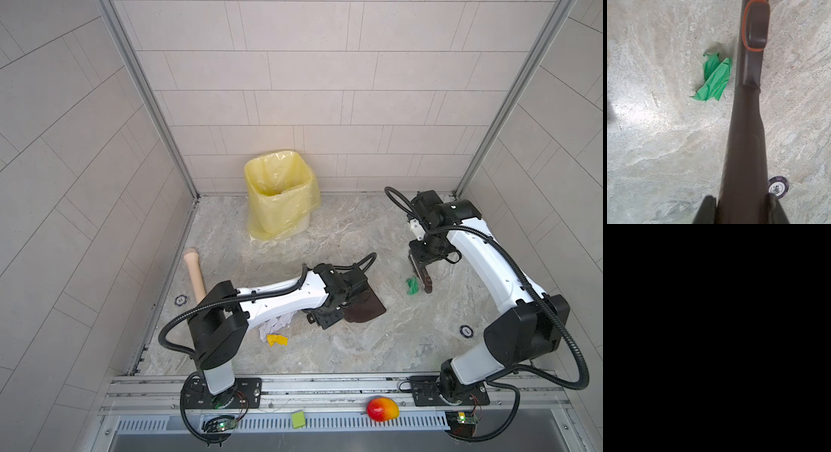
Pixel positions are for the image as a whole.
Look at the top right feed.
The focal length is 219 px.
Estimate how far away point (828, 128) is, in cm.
32.8
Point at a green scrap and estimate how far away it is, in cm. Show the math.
Pixel: (715, 79)
Edge pixels: (706, 101), (719, 58)
Size in pixels = sqrt((719 - 706)**2 + (101 - 58)**2) = 45 px
Physical size ~ 4.9 cm
Depth = focal length * physical size / size in pixels = 219 * 4.9 / 45 = 23.8 cm
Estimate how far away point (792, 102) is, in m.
0.303
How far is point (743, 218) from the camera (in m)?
0.076
